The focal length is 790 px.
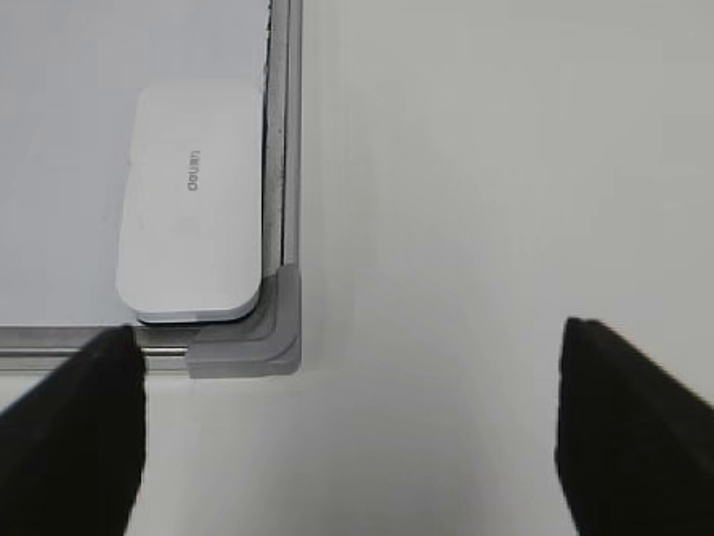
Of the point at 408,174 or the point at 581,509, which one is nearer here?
the point at 581,509

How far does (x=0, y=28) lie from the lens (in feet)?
1.43

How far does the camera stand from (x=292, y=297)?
0.35 metres

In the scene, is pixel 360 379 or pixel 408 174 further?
pixel 408 174

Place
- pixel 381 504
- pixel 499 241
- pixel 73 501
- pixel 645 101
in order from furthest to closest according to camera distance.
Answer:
pixel 645 101 → pixel 499 241 → pixel 381 504 → pixel 73 501

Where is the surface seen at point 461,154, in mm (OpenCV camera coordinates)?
(55, -60, 412)

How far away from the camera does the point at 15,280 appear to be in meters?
0.35

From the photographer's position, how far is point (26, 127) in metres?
0.40

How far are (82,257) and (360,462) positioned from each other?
0.15 m

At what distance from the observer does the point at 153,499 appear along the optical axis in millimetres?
315

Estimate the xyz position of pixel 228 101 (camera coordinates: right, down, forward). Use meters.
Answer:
(-0.063, -0.082, 0.383)

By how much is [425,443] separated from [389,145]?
0.16 metres

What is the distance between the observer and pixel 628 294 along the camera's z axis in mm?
373

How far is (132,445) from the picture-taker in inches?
4.51

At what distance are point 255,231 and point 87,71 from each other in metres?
0.16

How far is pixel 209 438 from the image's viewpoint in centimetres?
32.8

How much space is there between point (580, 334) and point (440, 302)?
0.25 metres

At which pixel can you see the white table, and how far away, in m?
(515, 145), 0.418 m
